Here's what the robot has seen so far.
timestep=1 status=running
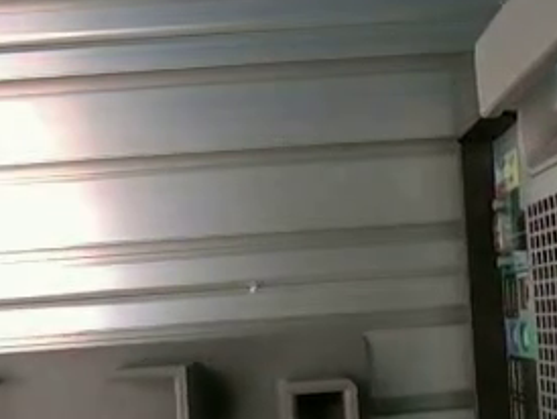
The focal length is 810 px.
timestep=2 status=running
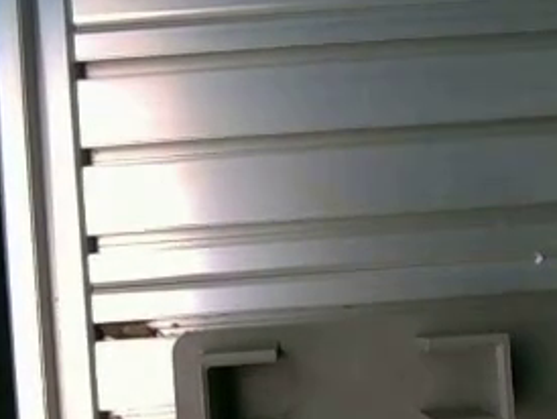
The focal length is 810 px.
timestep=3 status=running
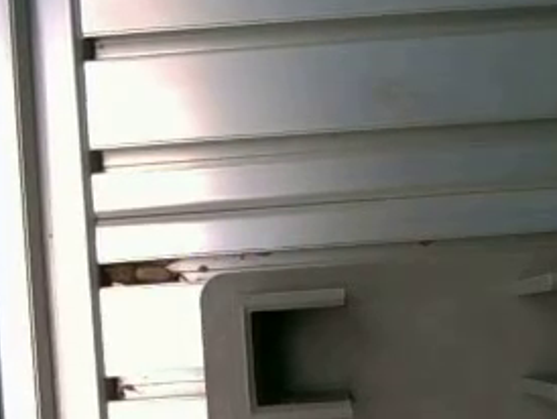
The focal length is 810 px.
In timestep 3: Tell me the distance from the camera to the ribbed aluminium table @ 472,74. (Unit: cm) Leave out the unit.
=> 28.9
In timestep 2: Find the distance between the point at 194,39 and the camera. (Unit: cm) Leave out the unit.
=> 38.2
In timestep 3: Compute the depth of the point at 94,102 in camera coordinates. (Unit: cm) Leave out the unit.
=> 29.4
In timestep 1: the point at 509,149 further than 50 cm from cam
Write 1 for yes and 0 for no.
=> 0
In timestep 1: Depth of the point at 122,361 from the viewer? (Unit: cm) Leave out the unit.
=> 36.4
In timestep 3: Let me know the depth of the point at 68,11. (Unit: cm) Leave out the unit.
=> 29.6
